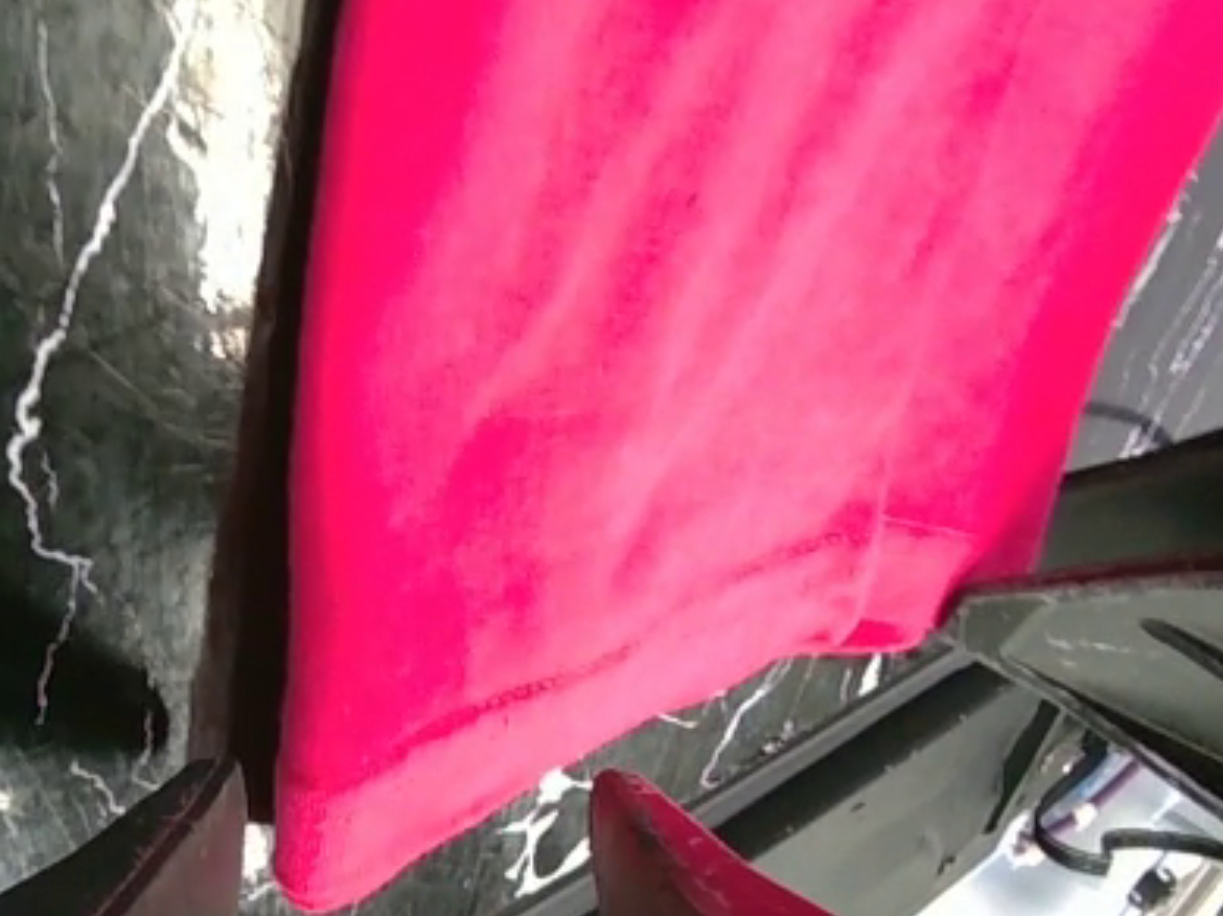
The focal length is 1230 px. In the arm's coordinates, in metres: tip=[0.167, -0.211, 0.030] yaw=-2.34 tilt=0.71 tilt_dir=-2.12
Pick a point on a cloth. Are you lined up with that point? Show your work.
Cloth: pixel (744, 192)
Spot straight below the gripper: (373, 745)
Offset right in the picture ≈ 0.062 m
Offset up in the picture ≈ 0.054 m
Picture right, in the arm's axes = (cos(yaw), sin(yaw)) = (cos(-2.34), sin(-2.34)) = (-0.696, -0.718)
Picture up, in the arm's axes = (-sin(yaw), cos(yaw)) = (0.718, -0.696)
Move = offset right × picture right + offset up × picture up = 0.062 × (-0.696, -0.718) + 0.054 × (0.718, -0.696) = (-0.004, -0.082) m
Target = tip + move = (0.167, -0.211) + (-0.004, -0.082) = (0.163, -0.293) m
Length of the move = √((-0.004)² + (-0.082)²) = 0.082 m
Lined up (within 0.02 m)? 0.082 ≥ 0.02, so no
